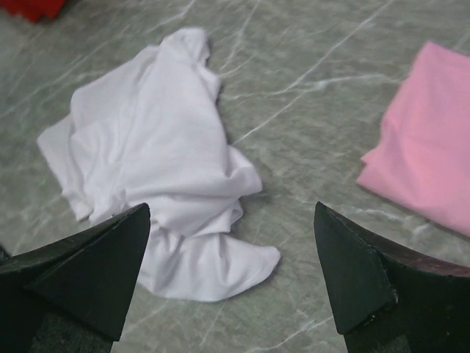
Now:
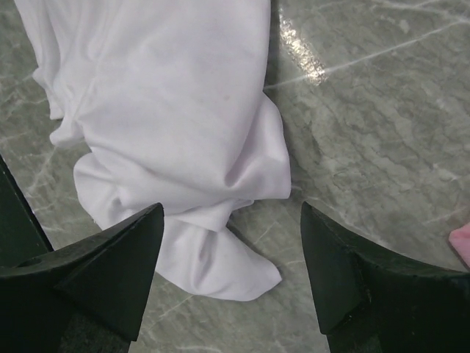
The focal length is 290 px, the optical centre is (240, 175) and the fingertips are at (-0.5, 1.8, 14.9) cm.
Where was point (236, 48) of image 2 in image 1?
[205, 126]
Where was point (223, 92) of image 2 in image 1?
[207, 142]
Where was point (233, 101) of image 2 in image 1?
[214, 145]
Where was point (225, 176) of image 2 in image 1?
[224, 173]
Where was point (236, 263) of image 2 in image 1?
[246, 252]
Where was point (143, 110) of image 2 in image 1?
[162, 167]
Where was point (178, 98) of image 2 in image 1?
[183, 153]
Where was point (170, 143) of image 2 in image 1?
[186, 172]
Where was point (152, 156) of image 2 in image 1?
[177, 183]
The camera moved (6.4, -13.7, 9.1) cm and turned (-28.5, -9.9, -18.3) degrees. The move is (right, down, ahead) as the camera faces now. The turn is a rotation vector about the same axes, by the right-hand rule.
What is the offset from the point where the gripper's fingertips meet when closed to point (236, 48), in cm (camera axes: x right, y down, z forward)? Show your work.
Same point in image 1: (205, 126)
Lens distortion: small
Corrected for the turn = (205, 126) rotated by (28.5, 9.9, 18.3) degrees = (302, -52)
Shift in y = -52 - 48 = -100 px
Pixels from centre = -52 - 175 = -227 px
Depth = (focal length × move down - pixels from centre × move ahead) / shift = (290 × (-13.7) - (-227) × 9.1) / (-100) = (-3973 - (-2065.7)) / (-100) = -1907.3 / (-100) = 19.1 cm
Right of the camera = (x - centre x) × depth / focal length = (236 - 240) × 19.1 / 290 = -0.3 cm
Down from the camera = (y - centre y) × depth / focal length = (48 - 175) × 19.1 / 290 = -8.4 cm
Offset = (right, down, depth) - fingertips = (-0.3, -8.4, 19.1) - (-0.5, 1.8, 14.9) = (0.2, -10.2, 4.2) cm
Between the fingers? no
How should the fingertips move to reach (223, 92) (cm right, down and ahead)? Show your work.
Same point in image 1: (207, 142)
Lens distortion: small
Corrected for the turn = (207, 142) rotated by (28.5, 9.9, 18.3) degrees = (297, -28)
Shift in y = -28 - 92 = -120 px
Pixels from centre = -28 - 175 = -203 px
Depth = (focal length × move down - pixels from centre × move ahead) / shift = (290 × (-13.7) - (-203) × 9.1) / (-120) = (-3973 - (-1847.3)) / (-120) = -2125.7 / (-120) = 17.7 cm
Right of the camera = (x - centre x) × depth / focal length = (223 - 240) × 17.7 / 290 = -1.0 cm
Down from the camera = (y - centre y) × depth / focal length = (92 - 175) × 17.7 / 290 = -5.1 cm
Offset = (right, down, depth) - fingertips = (-1.0, -5.1, 17.7) - (-0.5, 1.8, 14.9) = (-0.5, -6.9, 2.8) cm
Between the fingers? no
